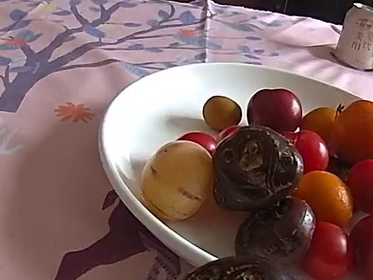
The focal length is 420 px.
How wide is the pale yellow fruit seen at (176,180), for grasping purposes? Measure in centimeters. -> 3.6 centimeters
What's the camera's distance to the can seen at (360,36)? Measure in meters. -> 0.548 meters
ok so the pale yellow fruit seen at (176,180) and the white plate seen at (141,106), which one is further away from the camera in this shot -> The white plate
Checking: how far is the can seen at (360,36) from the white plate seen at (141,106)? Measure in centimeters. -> 39.8 centimeters
